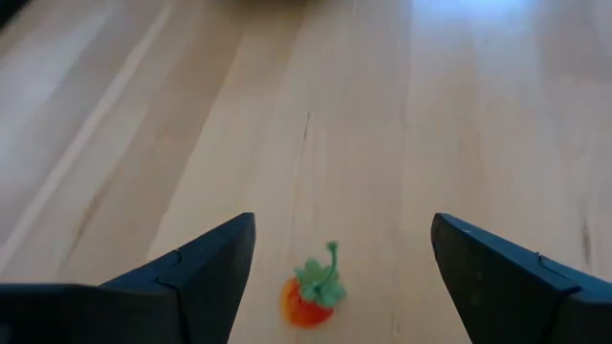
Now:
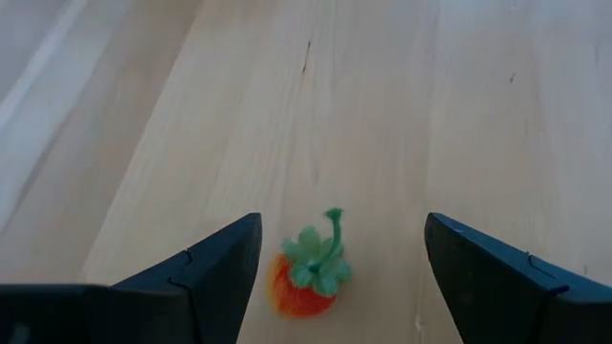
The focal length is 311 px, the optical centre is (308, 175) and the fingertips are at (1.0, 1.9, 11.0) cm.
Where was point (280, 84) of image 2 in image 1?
[287, 147]
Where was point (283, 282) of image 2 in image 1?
[294, 299]
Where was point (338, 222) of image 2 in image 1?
[335, 251]
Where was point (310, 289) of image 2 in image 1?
[315, 303]
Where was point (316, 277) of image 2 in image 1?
[319, 294]
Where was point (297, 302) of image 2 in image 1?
[305, 314]
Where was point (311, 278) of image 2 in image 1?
[315, 295]
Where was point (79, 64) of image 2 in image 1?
[124, 129]
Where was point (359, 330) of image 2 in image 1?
[351, 338]
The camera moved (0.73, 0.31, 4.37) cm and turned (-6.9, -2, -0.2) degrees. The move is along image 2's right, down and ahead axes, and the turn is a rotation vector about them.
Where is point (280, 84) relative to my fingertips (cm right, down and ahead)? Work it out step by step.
Same point in image 1: (287, 147)
Lens distortion: small
Corrected for the turn = (287, 147) rotated by (6.9, 2, 0.2) degrees = (298, 109)
Disparity in y = 109 − 84 = 25 px
Pixels from centre = 109 − 175 = -66 px
Depth = (focal length × move down − pixels from centre × move ahead) / disparity = (311 × 0.31 − (-66) × 4.37) / 25 = (96.41 − (-288.42)) / 25 = 384.83 / 25 = 15.4 cm
Right of the camera = (x − centre x) × depth / focal length = (280 − 308) × 15.4 / 311 = -1.4 cm
Down from the camera = (y − centre y) × depth / focal length = (84 − 175) × 15.4 / 311 = -4.5 cm
From the fingertips = (right, down, depth) − fingertips = (-1.4, -4.5, 15.4) − (1.0, 1.9, 11.0) = (-2.4, -6.4, 4.4) cm
Between the fingers? no
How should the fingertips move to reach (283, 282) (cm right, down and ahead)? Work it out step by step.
Same point in image 1: (294, 299)
Lens distortion: small
Corrected for the turn = (294, 299) rotated by (6.9, 2, 0.2) degrees = (305, 257)
Disparity in y = 257 − 282 = -25 px
Pixels from centre = 257 − 175 = 82 px
Depth = (focal length × move down − pixels from centre × move ahead) / disparity = (311 × 0.31 − 82 × 4.37) / (-25) = (96.41 − 358.34) / (-25) = -261.93 / (-25) = 10.5 cm
Right of the camera = (x − centre x) × depth / focal length = (283 − 308) × 10.5 / 311 = -0.8 cm
Down from the camera = (y − centre y) × depth / focal length = (282 − 175) × 10.5 / 311 = 3.6 cm
From the fingertips = (right, down, depth) − fingertips = (-0.8, 3.6, 10.5) − (1.0, 1.9, 11.0) = (-1.8, 1.7, -0.5) cm
Between the fingers? maybe
